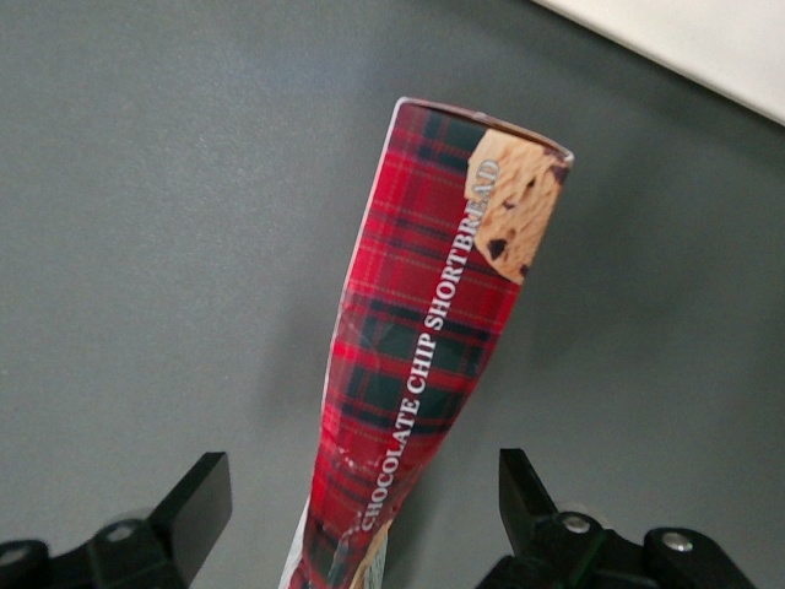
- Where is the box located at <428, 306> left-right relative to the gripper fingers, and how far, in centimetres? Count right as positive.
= +1.9
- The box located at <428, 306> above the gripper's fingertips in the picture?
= yes
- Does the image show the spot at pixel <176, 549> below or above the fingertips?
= below
